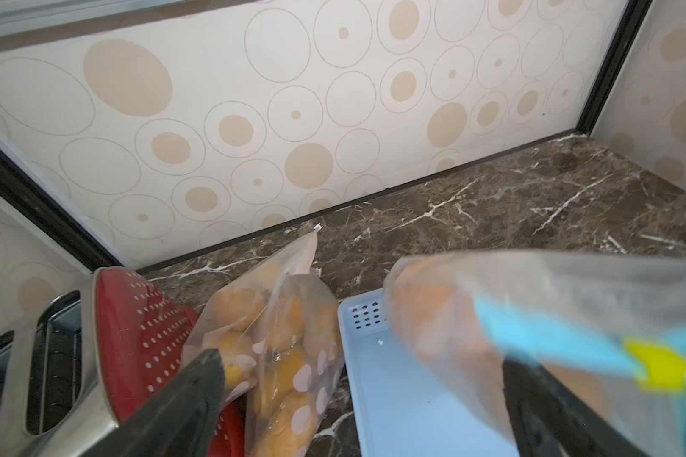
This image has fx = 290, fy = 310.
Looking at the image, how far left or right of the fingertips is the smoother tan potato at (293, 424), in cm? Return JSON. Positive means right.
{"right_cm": -7.2}

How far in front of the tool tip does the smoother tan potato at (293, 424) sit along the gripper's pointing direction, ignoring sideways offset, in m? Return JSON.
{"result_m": 0.099}

